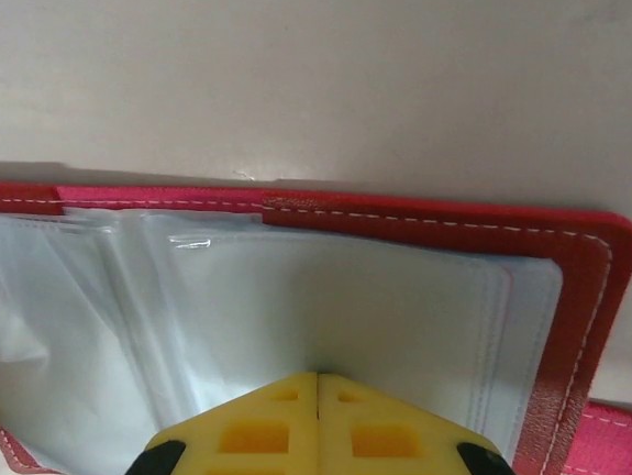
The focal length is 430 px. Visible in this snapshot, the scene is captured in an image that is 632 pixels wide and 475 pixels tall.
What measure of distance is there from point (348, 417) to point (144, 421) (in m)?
0.065

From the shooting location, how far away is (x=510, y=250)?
0.069 metres

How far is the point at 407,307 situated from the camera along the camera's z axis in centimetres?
7.8

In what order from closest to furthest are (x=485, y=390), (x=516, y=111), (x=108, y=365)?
1. (x=516, y=111)
2. (x=485, y=390)
3. (x=108, y=365)

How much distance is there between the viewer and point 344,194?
73 millimetres

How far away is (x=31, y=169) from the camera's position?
88 mm

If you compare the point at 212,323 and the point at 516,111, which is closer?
the point at 516,111

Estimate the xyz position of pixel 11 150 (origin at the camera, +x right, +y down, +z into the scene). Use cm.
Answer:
(-6.2, -1.8, 8.7)

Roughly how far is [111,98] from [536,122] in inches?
2.73

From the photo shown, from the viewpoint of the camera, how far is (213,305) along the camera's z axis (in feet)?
0.285

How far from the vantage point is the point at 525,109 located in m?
0.060

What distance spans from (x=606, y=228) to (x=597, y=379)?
33 millimetres

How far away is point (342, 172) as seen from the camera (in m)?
0.072

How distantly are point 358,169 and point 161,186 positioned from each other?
0.037 metres

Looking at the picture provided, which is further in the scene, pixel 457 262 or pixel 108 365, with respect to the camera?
pixel 108 365

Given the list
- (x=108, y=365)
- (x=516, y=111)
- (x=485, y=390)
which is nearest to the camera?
(x=516, y=111)

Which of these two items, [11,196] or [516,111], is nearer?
[516,111]

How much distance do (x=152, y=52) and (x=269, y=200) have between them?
3.1 centimetres

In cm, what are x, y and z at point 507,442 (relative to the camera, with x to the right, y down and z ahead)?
(3.9, 4.2, 8.7)

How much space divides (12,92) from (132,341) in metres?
0.056

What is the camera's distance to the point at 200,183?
80 mm

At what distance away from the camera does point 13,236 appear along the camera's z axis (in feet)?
0.296

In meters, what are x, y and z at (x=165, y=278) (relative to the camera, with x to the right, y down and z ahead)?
(-0.030, 0.008, 0.086)
